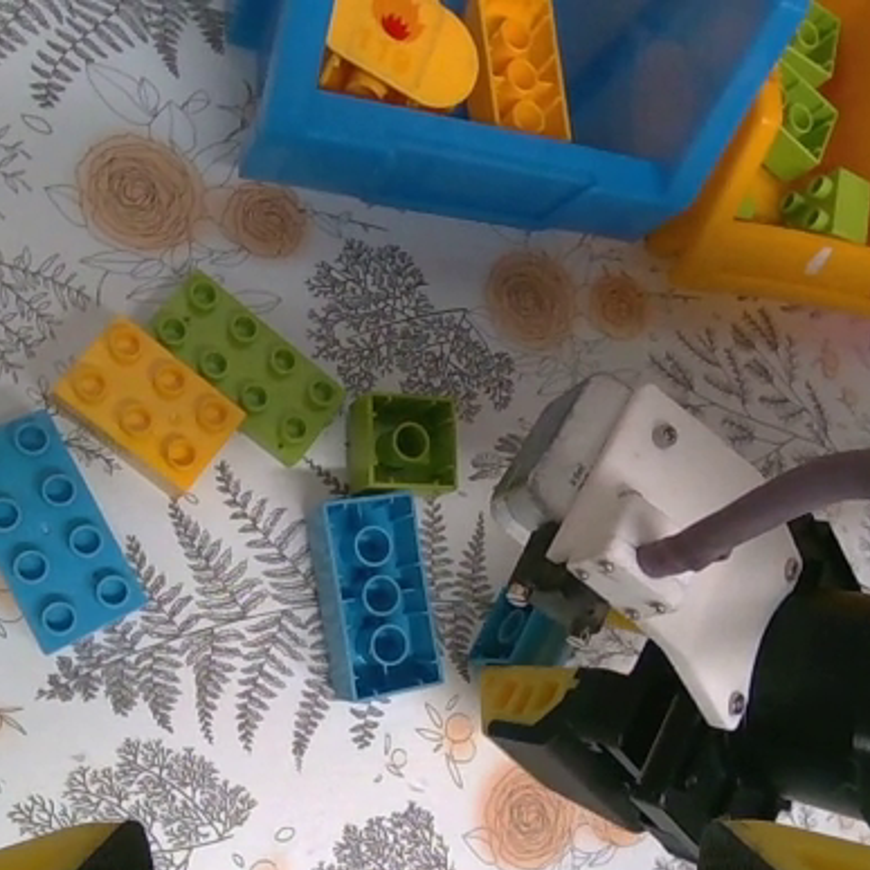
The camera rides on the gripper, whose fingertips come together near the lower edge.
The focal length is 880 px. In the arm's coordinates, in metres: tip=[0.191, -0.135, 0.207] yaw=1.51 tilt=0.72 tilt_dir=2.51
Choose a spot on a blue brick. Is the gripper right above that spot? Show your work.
Blue brick: pixel (39, 529)
Going straight down, the gripper lands at: (156, 736)
Error right in the image ≈ -0.037 m
Error up in the image ≈ 0.060 m
Image right, in the arm's axes = (cos(yaw), sin(yaw)) = (cos(1.51), sin(1.51)) = (0.061, 0.998)
Image up, in the arm's axes = (-sin(yaw), cos(yaw)) = (-0.998, 0.061)
Move = error right · image right + error up · image up = -0.037 · (0.061, 0.998) + 0.060 · (-0.998, 0.061) = (-0.062, -0.033) m
New position = tip + move = (0.191, -0.135) + (-0.062, -0.033) = (0.129, -0.168) m
Distance to move = √((-0.062)² + (-0.033)²) = 0.070 m
Lined up (within 0.02 m)? 0.070 ≥ 0.02, so no
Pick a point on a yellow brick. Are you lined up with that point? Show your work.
Yellow brick: pixel (145, 401)
Going straight down, the gripper lands at: (156, 736)
Error right in the image ≈ -0.009 m
Error up in the image ≈ 0.100 m
Image right, in the arm's axes = (cos(yaw), sin(yaw)) = (cos(1.51), sin(1.51)) = (0.061, 0.998)
Image up, in the arm's axes = (-sin(yaw), cos(yaw)) = (-0.998, 0.061)
Move = error right · image right + error up · image up = -0.009 · (0.061, 0.998) + 0.100 · (-0.998, 0.061) = (-0.100, -0.003) m
New position = tip + move = (0.191, -0.135) + (-0.100, -0.003) = (0.091, -0.138) m
Distance to move = √((-0.100)² + (-0.003)²) = 0.100 m
Lined up (within 0.02 m)? 0.100 ≥ 0.02, so no
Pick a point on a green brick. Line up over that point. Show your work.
Green brick: pixel (248, 365)
Going straight down, the gripper lands at: (156, 736)
Error right in the image ≈ 0.024 m
Error up in the image ≈ 0.118 m
Image right, in the arm's axes = (cos(yaw), sin(yaw)) = (cos(1.51), sin(1.51)) = (0.061, 0.998)
Image up, in the arm's axes = (-sin(yaw), cos(yaw)) = (-0.998, 0.061)
Move = error right · image right + error up · image up = 0.024 · (0.061, 0.998) + 0.118 · (-0.998, 0.061) = (-0.116, 0.031) m
New position = tip + move = (0.191, -0.135) + (-0.116, 0.031) = (0.075, -0.104) m
Distance to move = √((-0.116)² + 0.031²) = 0.120 m
Already lined up (within 0.02 m)? 0.120 ≥ 0.02, so no
